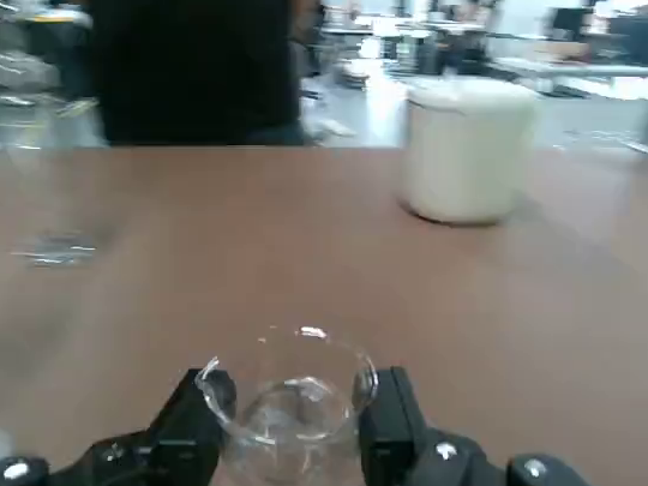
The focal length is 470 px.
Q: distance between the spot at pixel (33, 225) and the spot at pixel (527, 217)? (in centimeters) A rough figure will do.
Approximately 54 cm.
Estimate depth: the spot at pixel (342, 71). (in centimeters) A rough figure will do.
Approximately 555 cm.
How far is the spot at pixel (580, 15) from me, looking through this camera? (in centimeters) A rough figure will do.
Approximately 224 cm.
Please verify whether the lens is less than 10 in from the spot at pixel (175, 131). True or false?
False.
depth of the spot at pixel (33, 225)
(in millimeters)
Approximately 480 mm.
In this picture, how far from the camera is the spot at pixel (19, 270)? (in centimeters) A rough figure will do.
Approximately 40 cm.
